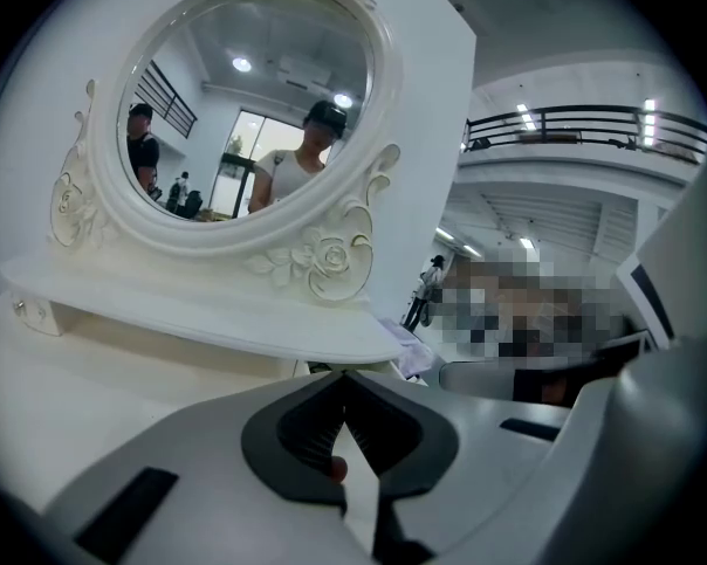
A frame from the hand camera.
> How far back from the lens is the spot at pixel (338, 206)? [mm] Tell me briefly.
268 millimetres or so.
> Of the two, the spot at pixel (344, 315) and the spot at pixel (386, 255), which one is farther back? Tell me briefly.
The spot at pixel (386, 255) is deeper.
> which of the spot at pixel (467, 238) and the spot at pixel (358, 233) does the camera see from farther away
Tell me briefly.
The spot at pixel (467, 238), by depth.
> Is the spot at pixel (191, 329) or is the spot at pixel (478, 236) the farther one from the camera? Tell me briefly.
The spot at pixel (478, 236) is further away.
